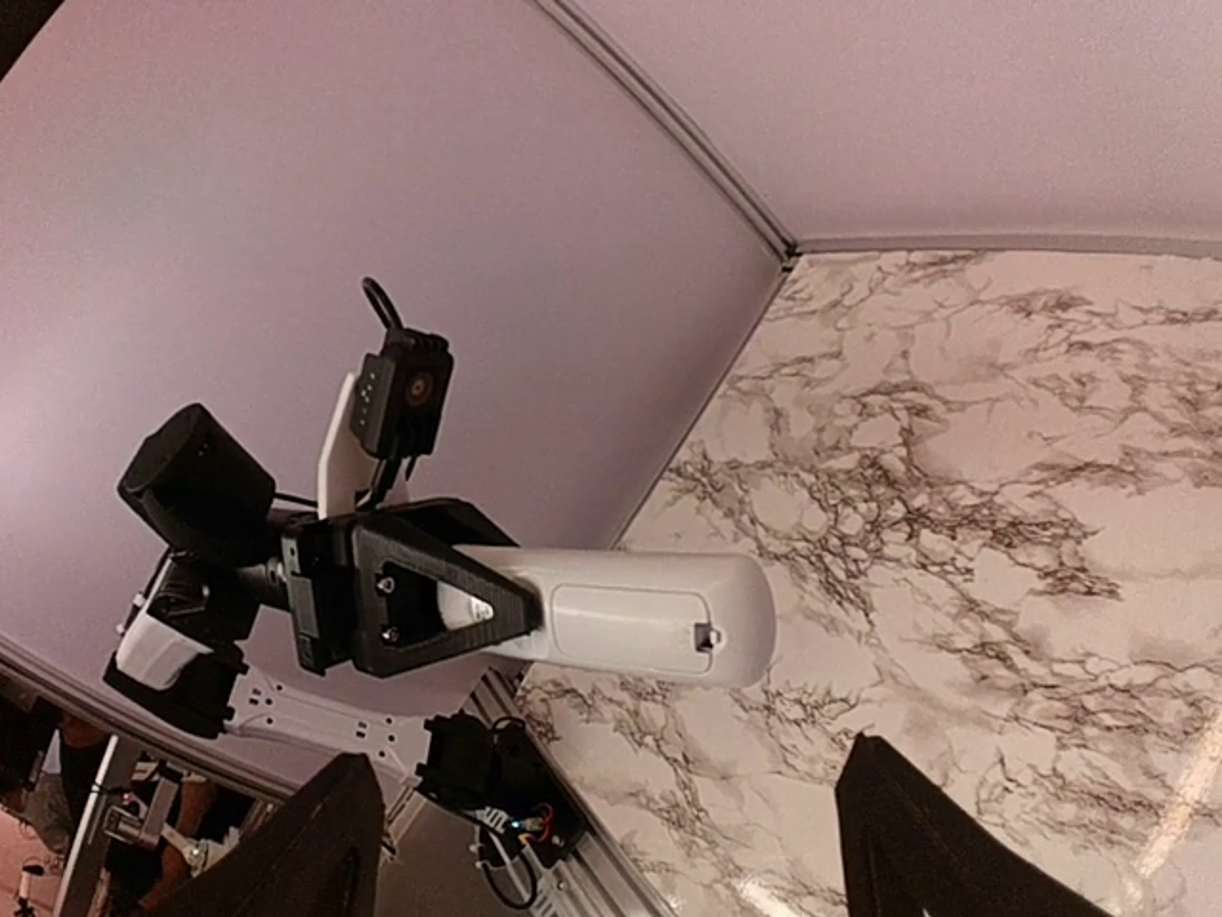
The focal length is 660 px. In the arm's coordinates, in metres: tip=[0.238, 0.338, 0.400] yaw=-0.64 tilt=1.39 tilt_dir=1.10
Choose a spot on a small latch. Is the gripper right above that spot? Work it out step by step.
Small latch: at (709, 637)
Spot straight below the gripper: (1036, 889)
Gap right in the picture: about -0.027 m
Gap up in the picture: about 0.076 m
Picture right, in the arm's axes = (cos(yaw), sin(yaw)) = (cos(-0.64), sin(-0.64)) = (0.802, -0.597)
Picture up, in the arm's axes = (-sin(yaw), cos(yaw)) = (0.597, 0.802)
Move = gap right * picture right + gap up * picture up = -0.027 * (0.802, -0.597) + 0.076 * (0.597, 0.802) = (0.024, 0.077) m
Target = tip + move = (0.238, 0.338) + (0.024, 0.077) = (0.262, 0.415) m
Distance to move = sqrt(0.024^2 + 0.077^2) = 0.081 m
Lined up (within 0.02 m)? 0.081 >= 0.02, so no
